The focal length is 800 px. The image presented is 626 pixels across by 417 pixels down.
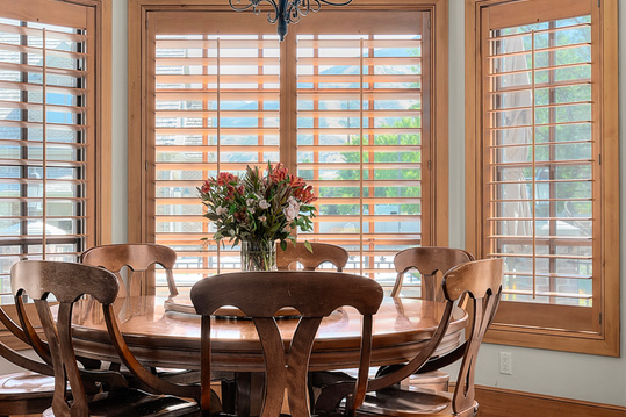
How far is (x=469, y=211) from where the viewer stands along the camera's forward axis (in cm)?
470

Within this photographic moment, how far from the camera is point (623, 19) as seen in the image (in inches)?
167

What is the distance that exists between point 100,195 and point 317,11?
1.68 metres

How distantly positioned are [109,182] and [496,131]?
2.27m

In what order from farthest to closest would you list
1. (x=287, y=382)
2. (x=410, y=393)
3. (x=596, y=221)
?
(x=596, y=221)
(x=410, y=393)
(x=287, y=382)

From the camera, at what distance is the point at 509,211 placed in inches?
180

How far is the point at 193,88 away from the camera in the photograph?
15.6ft

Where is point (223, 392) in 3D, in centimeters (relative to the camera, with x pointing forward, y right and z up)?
(306, -35, -71)

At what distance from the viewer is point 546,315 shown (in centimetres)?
444

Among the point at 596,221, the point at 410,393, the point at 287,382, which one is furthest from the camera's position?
the point at 596,221

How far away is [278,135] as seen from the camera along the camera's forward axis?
4793mm

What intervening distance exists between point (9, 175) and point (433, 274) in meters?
2.33

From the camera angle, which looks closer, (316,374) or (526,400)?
(316,374)

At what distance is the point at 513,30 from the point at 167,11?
6.70 feet

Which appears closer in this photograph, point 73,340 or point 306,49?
point 73,340

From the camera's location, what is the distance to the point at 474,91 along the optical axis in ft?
15.4

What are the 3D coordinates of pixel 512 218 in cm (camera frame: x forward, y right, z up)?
(450, 112, -6)

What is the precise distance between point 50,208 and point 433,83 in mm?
2350

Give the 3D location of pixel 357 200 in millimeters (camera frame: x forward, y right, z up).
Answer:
(4754, 261, 49)

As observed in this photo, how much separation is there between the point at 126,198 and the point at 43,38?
3.36 ft

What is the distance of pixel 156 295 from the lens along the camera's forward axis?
15.0ft

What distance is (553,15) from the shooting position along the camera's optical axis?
14.6 feet

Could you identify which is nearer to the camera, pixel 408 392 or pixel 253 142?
pixel 408 392
